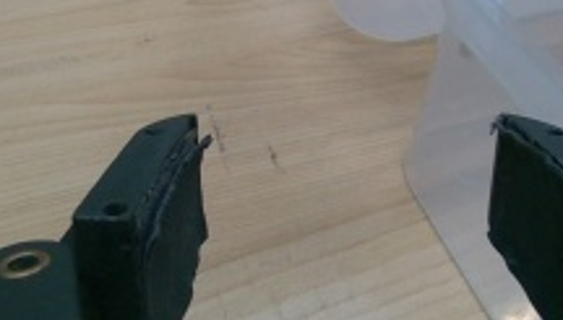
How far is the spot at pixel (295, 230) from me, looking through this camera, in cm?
23.1

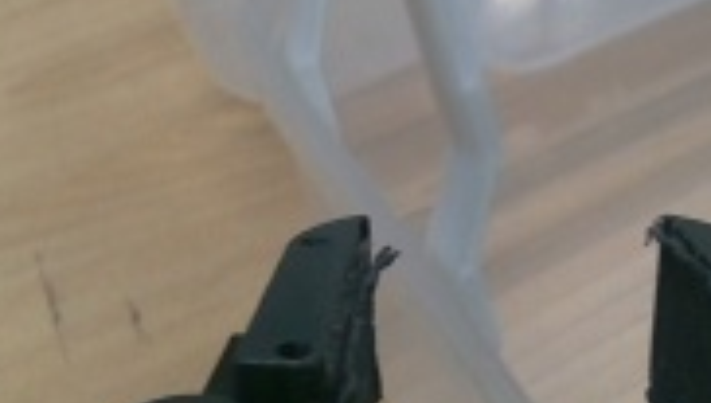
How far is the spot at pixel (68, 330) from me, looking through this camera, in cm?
25.2

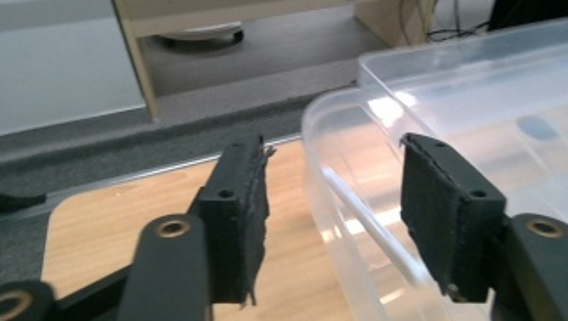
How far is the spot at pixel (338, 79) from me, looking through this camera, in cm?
164.8

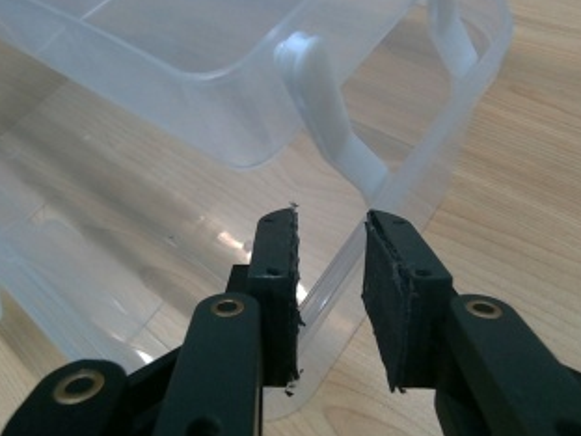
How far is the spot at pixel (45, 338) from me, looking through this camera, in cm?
22.2

